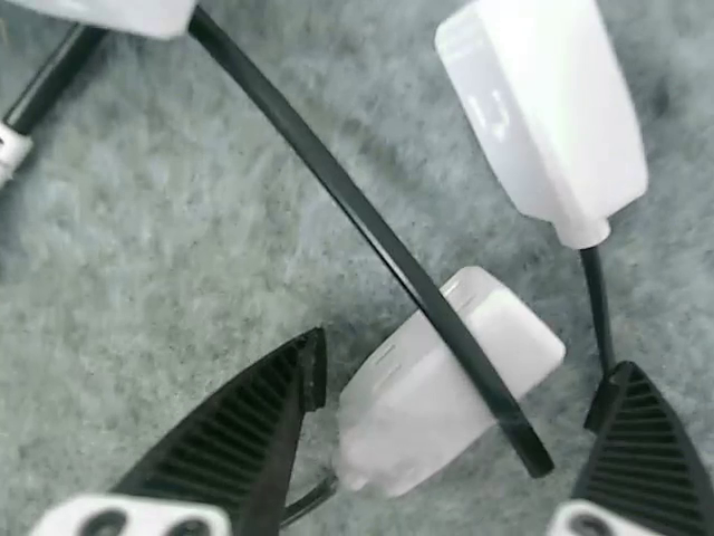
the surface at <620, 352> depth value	13.4 cm
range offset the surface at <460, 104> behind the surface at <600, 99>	2.4 cm
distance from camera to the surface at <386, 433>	10.2 cm
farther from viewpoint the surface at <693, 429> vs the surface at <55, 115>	The surface at <693, 429>
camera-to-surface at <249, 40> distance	11.1 cm
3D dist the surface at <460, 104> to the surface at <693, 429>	11.1 cm
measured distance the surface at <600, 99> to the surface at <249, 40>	7.4 cm
